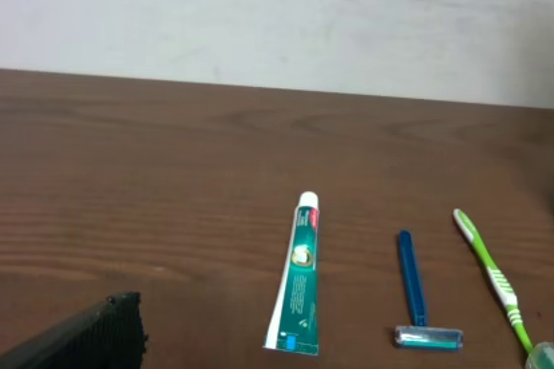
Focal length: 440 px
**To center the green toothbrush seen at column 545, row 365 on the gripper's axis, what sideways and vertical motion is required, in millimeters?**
125 to the right, then 159 down

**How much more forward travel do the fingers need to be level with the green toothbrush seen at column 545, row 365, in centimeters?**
11.1

